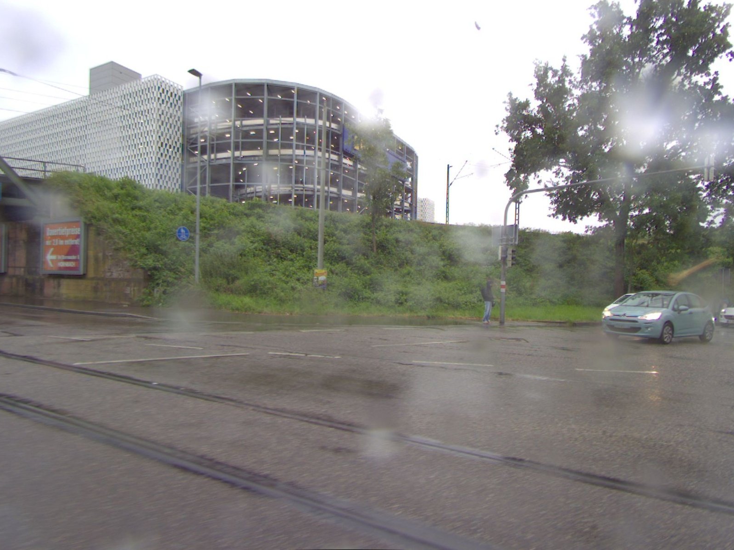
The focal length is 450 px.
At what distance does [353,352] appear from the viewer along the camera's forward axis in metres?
9.25

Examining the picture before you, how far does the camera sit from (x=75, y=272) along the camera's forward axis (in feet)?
75.8

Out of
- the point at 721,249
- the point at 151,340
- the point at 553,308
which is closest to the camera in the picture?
the point at 151,340

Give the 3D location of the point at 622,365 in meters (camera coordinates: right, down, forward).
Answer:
(4.68, 1.60, 8.44)

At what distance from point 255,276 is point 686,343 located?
631 inches

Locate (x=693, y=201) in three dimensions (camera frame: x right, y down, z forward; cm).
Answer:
(1840, -399, 2611)

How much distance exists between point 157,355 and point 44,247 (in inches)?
838

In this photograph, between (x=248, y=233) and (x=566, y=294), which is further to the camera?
(x=566, y=294)

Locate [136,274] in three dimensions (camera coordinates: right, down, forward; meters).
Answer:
(-10.78, -0.02, 20.70)

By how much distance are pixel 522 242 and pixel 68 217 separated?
32863 millimetres

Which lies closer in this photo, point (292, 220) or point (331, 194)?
point (292, 220)

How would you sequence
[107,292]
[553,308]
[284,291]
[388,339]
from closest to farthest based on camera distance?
1. [388,339]
2. [284,291]
3. [107,292]
4. [553,308]

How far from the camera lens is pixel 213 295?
1954 cm

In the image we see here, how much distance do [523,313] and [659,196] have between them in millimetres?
11562

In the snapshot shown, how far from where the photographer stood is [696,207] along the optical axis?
25790 millimetres

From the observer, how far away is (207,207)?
26619 mm

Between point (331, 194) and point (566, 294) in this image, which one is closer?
point (566, 294)

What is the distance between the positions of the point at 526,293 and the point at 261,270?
51.4 ft

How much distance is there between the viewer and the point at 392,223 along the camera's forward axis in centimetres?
3403

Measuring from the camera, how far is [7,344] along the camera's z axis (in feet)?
28.4

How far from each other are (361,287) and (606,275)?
84.0 feet

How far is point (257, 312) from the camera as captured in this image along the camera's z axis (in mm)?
18923

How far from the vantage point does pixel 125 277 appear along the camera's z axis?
2091cm
